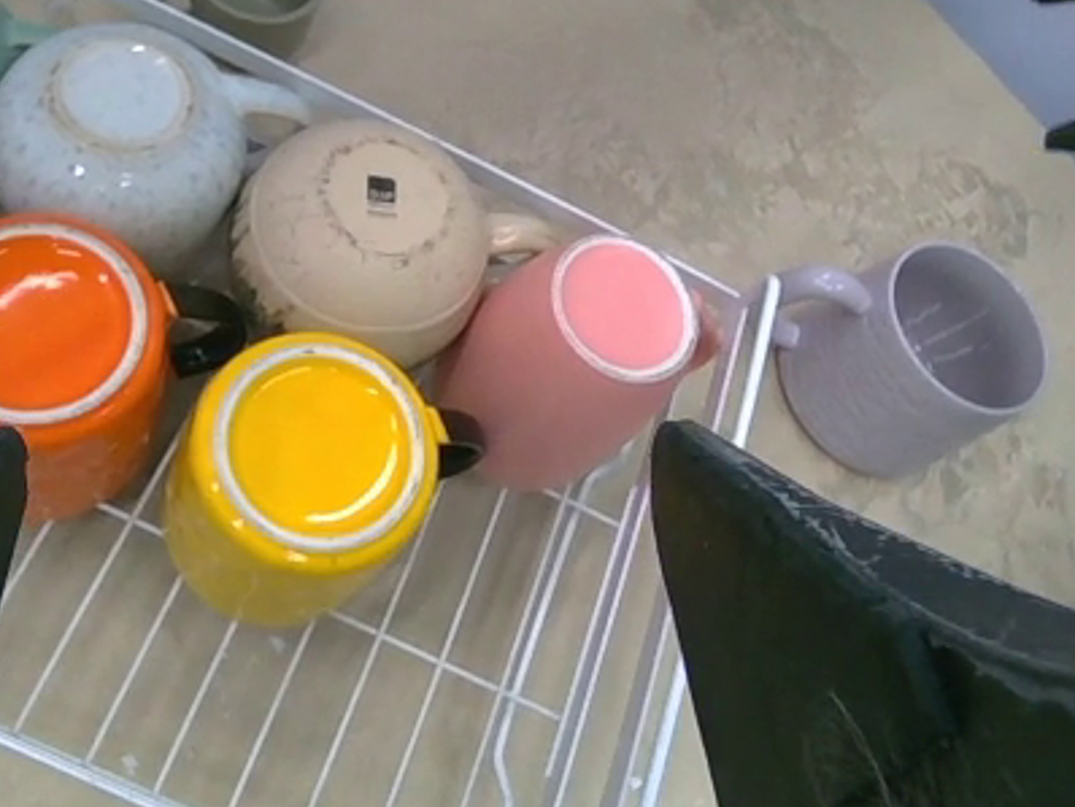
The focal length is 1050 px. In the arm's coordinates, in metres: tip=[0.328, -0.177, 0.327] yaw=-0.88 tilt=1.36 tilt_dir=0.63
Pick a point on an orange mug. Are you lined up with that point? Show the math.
Orange mug: at (36, 322)
Where the gripper would land if lowered vertically: (175, 716)
Gap right in the image ≈ -0.063 m
Gap up in the image ≈ 0.100 m
Image right, in the arm's axes = (cos(yaw), sin(yaw)) = (cos(-0.88), sin(-0.88)) = (0.637, -0.771)
Image up, in the arm's axes = (-sin(yaw), cos(yaw)) = (0.771, 0.637)
Move = gap right * image right + gap up * image up = -0.063 * (0.637, -0.771) + 0.100 * (0.771, 0.637) = (0.037, 0.112) m
Goal = tip + move = (0.328, -0.177) + (0.037, 0.112) = (0.365, -0.065) m
Length of the move = sqrt(0.037^2 + 0.112^2) = 0.118 m
Lined up (within 0.02 m)? 0.118 >= 0.02, so no
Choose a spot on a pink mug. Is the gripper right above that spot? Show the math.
Pink mug: at (576, 349)
Where the gripper would land if lowered vertically: (175, 716)
Gap right in the image ≈ 0.115 m
Gap up in the image ≈ 0.102 m
Image right, in the arm's axes = (cos(yaw), sin(yaw)) = (cos(-0.88), sin(-0.88)) = (0.637, -0.771)
Image up, in the arm's axes = (-sin(yaw), cos(yaw)) = (0.771, 0.637)
Move = gap right * image right + gap up * image up = 0.115 * (0.637, -0.771) + 0.102 * (0.771, 0.637) = (0.152, -0.024) m
Goal = tip + move = (0.328, -0.177) + (0.152, -0.024) = (0.480, -0.201) m
Length of the move = sqrt(0.152^2 + (-0.024)^2) = 0.154 m
Lined up (within 0.02 m)? 0.154 >= 0.02, so no
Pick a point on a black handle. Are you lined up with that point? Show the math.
Black handle: at (193, 300)
Where the gripper would land if lowered vertically: (175, 716)
Gap right in the image ≈ -0.013 m
Gap up in the image ≈ 0.124 m
Image right, in the arm's axes = (cos(yaw), sin(yaw)) = (cos(-0.88), sin(-0.88)) = (0.637, -0.771)
Image up, in the arm's axes = (-sin(yaw), cos(yaw)) = (0.771, 0.637)
Move = gap right * image right + gap up * image up = -0.013 * (0.637, -0.771) + 0.124 * (0.771, 0.637) = (0.087, 0.089) m
Goal = tip + move = (0.328, -0.177) + (0.087, 0.089) = (0.415, -0.088) m
Length of the move = sqrt(0.087^2 + 0.089^2) = 0.124 m
Lined up (within 0.02 m)? 0.124 >= 0.02, so no
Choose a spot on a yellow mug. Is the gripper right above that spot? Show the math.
Yellow mug: at (311, 462)
Where the gripper would land if lowered vertically: (175, 716)
Gap right in the image ≈ 0.028 m
Gap up in the image ≈ 0.062 m
Image right, in the arm's axes = (cos(yaw), sin(yaw)) = (cos(-0.88), sin(-0.88)) = (0.637, -0.771)
Image up, in the arm's axes = (-sin(yaw), cos(yaw)) = (0.771, 0.637)
Move = gap right * image right + gap up * image up = 0.028 * (0.637, -0.771) + 0.062 * (0.771, 0.637) = (0.066, 0.018) m
Goal = tip + move = (0.328, -0.177) + (0.066, 0.018) = (0.394, -0.159) m
Length of the move = sqrt(0.066^2 + 0.018^2) = 0.068 m
Lined up (within 0.02 m)? 0.068 >= 0.02, so no
